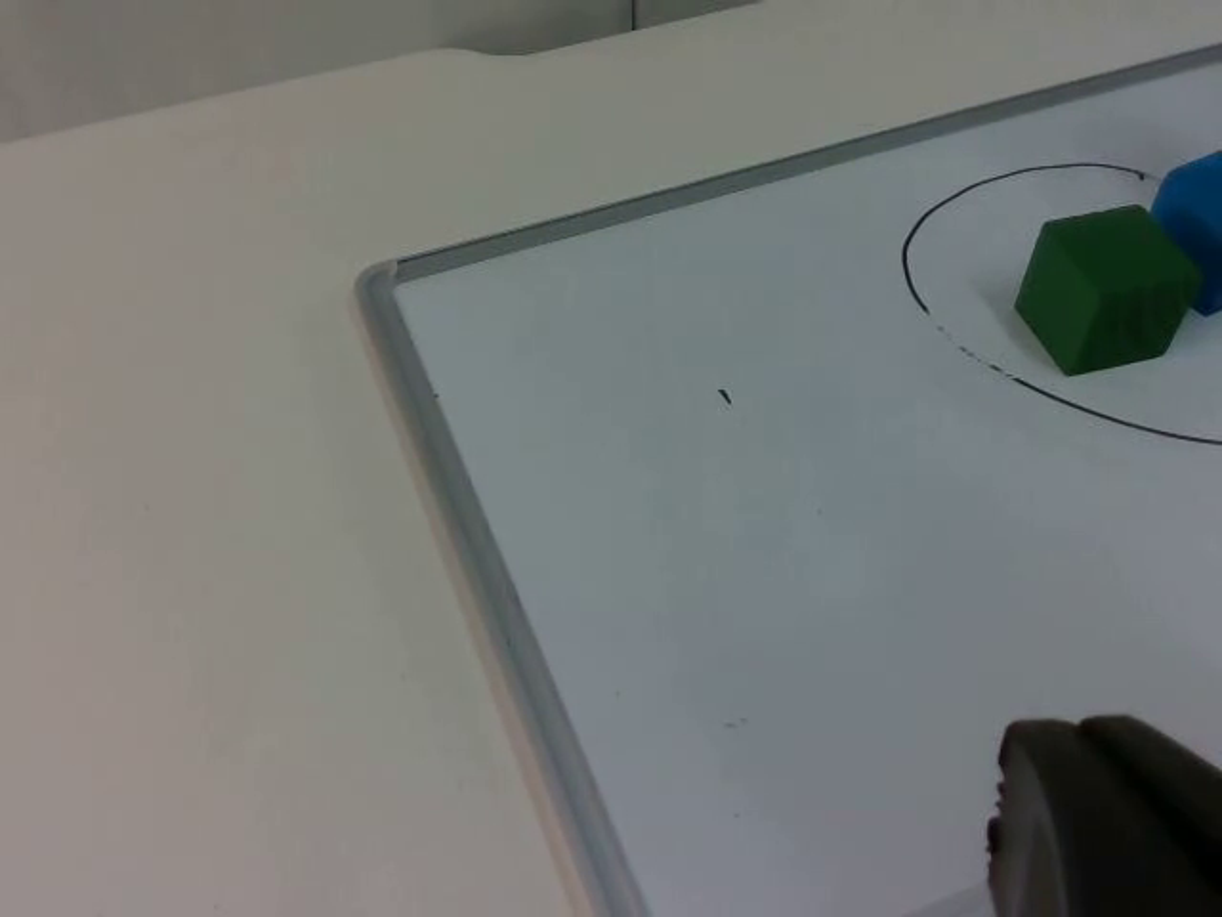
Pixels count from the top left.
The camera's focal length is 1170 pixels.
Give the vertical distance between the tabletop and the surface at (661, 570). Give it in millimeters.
0
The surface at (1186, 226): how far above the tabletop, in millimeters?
43
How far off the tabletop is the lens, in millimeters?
373
